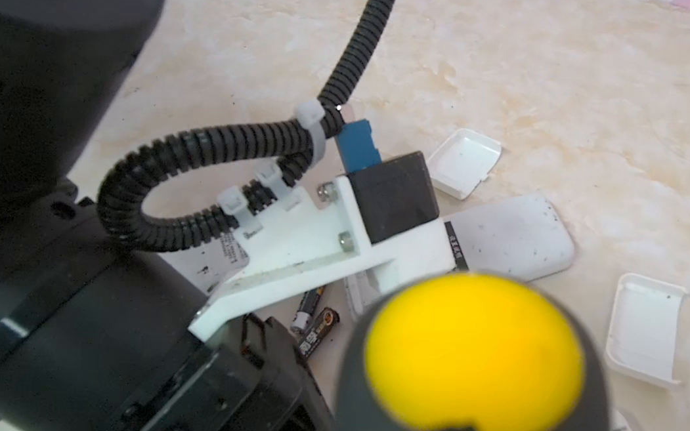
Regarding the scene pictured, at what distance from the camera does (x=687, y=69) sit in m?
0.33

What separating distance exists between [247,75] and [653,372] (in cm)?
40.8

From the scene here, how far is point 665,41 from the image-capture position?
1.180 feet

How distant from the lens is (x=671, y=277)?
21.7 centimetres

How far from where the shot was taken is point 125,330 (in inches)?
5.32

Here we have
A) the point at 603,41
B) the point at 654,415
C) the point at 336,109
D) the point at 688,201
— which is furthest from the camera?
the point at 603,41

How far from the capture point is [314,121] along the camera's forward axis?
145 mm

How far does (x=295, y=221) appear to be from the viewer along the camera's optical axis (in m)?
0.15

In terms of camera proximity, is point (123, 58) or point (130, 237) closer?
point (123, 58)

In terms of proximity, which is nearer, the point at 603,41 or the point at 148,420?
the point at 148,420

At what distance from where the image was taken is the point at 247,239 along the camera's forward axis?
14.9cm

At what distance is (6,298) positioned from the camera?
0.13m

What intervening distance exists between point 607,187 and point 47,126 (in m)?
0.29

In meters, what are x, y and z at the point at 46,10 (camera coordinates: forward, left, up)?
(0.084, 0.044, 0.030)

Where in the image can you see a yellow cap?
(474, 349)

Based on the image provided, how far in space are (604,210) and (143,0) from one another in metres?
0.26

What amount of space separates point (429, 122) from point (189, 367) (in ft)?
0.90

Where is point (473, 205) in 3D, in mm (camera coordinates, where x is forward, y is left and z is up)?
(291, -89, 6)
